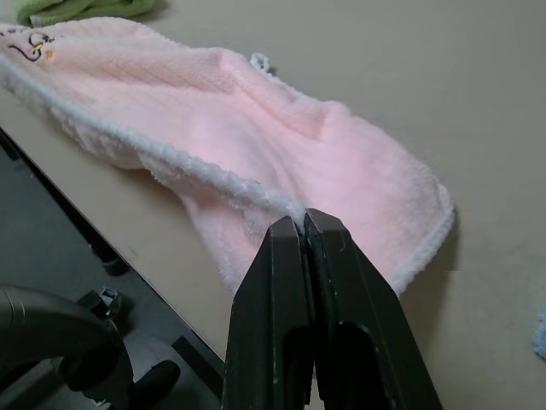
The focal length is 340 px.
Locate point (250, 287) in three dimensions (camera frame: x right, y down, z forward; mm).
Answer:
(-4, 17, 68)

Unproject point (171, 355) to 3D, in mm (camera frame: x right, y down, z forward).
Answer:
(-265, 402, 884)

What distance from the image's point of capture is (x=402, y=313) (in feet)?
0.208

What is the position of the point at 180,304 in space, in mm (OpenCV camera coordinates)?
(-49, 55, 183)

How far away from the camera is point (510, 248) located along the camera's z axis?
0.654 ft

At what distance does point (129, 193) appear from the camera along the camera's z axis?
0.770 feet

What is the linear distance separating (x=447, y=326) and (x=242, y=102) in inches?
7.86

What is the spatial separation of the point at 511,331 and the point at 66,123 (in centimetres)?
30.4

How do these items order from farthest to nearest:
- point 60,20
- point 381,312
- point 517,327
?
point 60,20, point 517,327, point 381,312

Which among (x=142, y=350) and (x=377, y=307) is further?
(x=142, y=350)

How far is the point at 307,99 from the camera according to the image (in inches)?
9.81

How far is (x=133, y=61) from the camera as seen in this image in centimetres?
26.4

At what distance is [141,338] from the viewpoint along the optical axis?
2.992 ft

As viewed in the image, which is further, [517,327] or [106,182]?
[106,182]

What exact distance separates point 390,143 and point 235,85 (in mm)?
128

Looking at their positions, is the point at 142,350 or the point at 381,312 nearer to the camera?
the point at 381,312

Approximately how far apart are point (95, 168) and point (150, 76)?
0.084 meters

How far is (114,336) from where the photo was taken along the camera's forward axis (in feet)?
1.902

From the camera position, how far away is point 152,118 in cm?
23.6

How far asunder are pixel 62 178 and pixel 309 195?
18.5cm

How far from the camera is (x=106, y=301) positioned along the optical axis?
2.904 feet

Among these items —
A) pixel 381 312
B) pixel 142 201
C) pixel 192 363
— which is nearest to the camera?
pixel 381 312

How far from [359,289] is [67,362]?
63.7cm
